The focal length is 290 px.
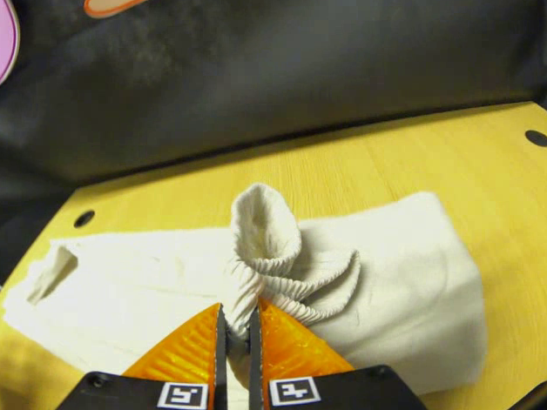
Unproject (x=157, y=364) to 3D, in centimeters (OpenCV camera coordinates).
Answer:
(-3.5, 6.0, 7.1)

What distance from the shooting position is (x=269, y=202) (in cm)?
16.2

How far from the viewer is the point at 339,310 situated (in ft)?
0.438

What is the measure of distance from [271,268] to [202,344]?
2.30 inches

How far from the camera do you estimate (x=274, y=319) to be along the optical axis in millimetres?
107

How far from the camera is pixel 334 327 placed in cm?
12.9

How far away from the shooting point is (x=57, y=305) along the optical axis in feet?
0.568

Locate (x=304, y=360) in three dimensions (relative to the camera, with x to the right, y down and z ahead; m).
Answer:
(0.012, 0.058, 0.078)

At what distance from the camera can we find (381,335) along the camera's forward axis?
0.125 meters

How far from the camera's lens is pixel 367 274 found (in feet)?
0.503

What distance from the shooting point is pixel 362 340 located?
0.124 m
